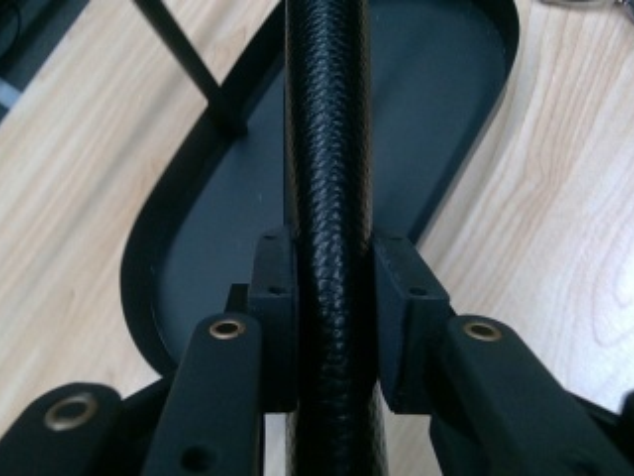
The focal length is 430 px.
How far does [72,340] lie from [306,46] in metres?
0.253

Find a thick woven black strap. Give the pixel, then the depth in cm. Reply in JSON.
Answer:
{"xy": [327, 149], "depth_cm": 10.1}

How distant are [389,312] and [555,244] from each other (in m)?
0.176

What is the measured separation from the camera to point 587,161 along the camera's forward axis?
0.771 ft

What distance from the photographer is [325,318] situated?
91 mm

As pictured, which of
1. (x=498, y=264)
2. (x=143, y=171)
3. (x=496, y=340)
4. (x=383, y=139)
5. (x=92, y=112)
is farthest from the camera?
(x=92, y=112)

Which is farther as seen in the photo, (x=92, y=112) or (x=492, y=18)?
(x=92, y=112)

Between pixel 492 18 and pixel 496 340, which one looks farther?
pixel 492 18

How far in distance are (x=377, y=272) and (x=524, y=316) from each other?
15.5 centimetres

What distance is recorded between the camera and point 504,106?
256 mm

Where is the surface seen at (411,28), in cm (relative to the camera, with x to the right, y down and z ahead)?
(6.1, -13.6, 28.4)

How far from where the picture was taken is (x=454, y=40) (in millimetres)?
274

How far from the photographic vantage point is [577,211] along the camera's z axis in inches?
8.99

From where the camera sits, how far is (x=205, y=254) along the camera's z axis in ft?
0.877

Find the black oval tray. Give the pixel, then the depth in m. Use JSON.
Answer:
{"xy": [450, 110], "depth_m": 0.261}

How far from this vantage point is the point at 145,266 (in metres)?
0.260

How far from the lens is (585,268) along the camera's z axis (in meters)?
0.219

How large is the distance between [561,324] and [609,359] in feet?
0.077

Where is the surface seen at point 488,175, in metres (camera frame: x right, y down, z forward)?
(0.094, -0.034, 0.244)
